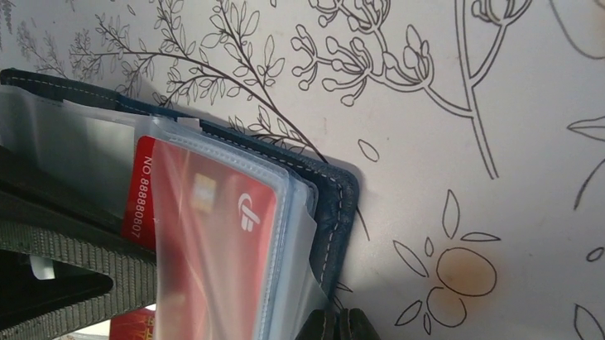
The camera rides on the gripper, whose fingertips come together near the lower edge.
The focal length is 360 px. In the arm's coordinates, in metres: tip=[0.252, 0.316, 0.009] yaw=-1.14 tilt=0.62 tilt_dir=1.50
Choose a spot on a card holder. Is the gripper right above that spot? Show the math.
Card holder: at (334, 181)
Spot straight below the gripper: (347, 323)
Gap right in the picture ≈ -0.002 m
Gap up in the picture ≈ 0.039 m
Picture right, in the arm's axes = (cos(yaw), sin(yaw)) = (cos(-1.14), sin(-1.14)) = (0.418, -0.909)
Picture up, in the arm's axes = (-sin(yaw), cos(yaw)) = (0.909, 0.418)
Move = gap right × picture right + gap up × picture up = -0.002 × (0.418, -0.909) + 0.039 × (0.909, 0.418) = (0.035, 0.018) m
New position = tip + move = (0.252, 0.316) + (0.035, 0.018) = (0.287, 0.334) m
Distance to move = √(0.035² + 0.018²) = 0.039 m
Lined up (within 0.02 m)? 0.039 ≥ 0.02, so no
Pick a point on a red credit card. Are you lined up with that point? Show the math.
Red credit card: at (132, 324)
Spot straight below the gripper: (347, 323)
Gap right in the picture ≈ -0.077 m
Gap up in the picture ≈ -0.014 m
Picture right, in the arm's axes = (cos(yaw), sin(yaw)) = (cos(-1.14), sin(-1.14)) = (0.418, -0.909)
Picture up, in the arm's axes = (-sin(yaw), cos(yaw)) = (0.909, 0.418)
Move = gap right × picture right + gap up × picture up = -0.077 × (0.418, -0.909) + (-0.014) × (0.909, 0.418) = (-0.045, 0.064) m
New position = tip + move = (0.252, 0.316) + (-0.045, 0.064) = (0.207, 0.380) m
Distance to move = √((-0.045)² + 0.064²) = 0.078 m
Lined up (within 0.02 m)? 0.078 ≥ 0.02, so no
